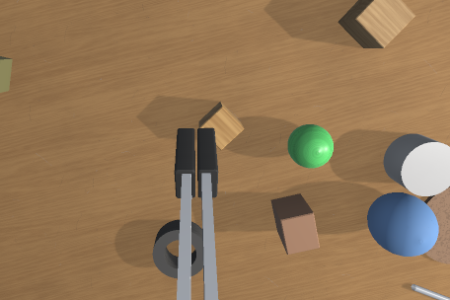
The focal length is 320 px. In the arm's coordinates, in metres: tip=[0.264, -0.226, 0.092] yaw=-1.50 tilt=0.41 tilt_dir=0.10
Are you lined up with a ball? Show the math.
Ball: pixel (310, 146)
Going straight down, the gripper lands at: (197, 95)
Offset right in the picture ≈ 0.095 m
Offset up in the picture ≈ -0.039 m
Picture right, in the arm's axes = (cos(yaw), sin(yaw)) = (cos(-1.50), sin(-1.50)) = (0.071, -0.997)
Picture up, in the arm's axes = (-sin(yaw), cos(yaw)) = (0.997, 0.071)
Move = offset right × picture right + offset up × picture up = 0.095 × (0.071, -0.997) + (-0.039) × (0.997, 0.071) = (-0.032, -0.097) m
Target = tip + move = (0.264, -0.226) + (-0.032, -0.097) = (0.232, -0.323) m
Distance to move = √((-0.032)² + (-0.097)²) = 0.102 m
Lined up (within 0.02 m)? 0.102 ≥ 0.02, so no
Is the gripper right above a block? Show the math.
Block: pixel (222, 124)
Going straight down, the gripper lands at: (197, 95)
Offset right in the picture ≈ 0.022 m
Offset up in the picture ≈ -0.022 m
Picture right, in the arm's axes = (cos(yaw), sin(yaw)) = (cos(-1.50), sin(-1.50)) = (0.071, -0.997)
Picture up, in the arm's axes = (-sin(yaw), cos(yaw)) = (0.997, 0.071)
Move = offset right × picture right + offset up × picture up = 0.022 × (0.071, -0.997) + (-0.022) × (0.997, 0.071) = (-0.020, -0.023) m
Target = tip + move = (0.264, -0.226) + (-0.020, -0.023) = (0.244, -0.249) m
Distance to move = √((-0.020)² + (-0.023)²) = 0.030 m
Lined up (within 0.02 m)? 0.030 ≥ 0.02, so no
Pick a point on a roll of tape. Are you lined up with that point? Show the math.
Roll of tape: pixel (171, 260)
Going straight down, the gripper lands at: (197, 95)
Offset right in the picture ≈ -0.029 m
Offset up in the picture ≈ -0.166 m
Picture right, in the arm's axes = (cos(yaw), sin(yaw)) = (cos(-1.50), sin(-1.50)) = (0.071, -0.997)
Picture up, in the arm's axes = (-sin(yaw), cos(yaw)) = (0.997, 0.071)
Move = offset right × picture right + offset up × picture up = -0.029 × (0.071, -0.997) + (-0.166) × (0.997, 0.071) = (-0.168, 0.017) m
Target = tip + move = (0.264, -0.226) + (-0.168, 0.017) = (0.096, -0.209) m
Distance to move = √((-0.168)² + 0.017²) = 0.169 m
Lined up (within 0.02 m)? 0.169 ≥ 0.02, so no
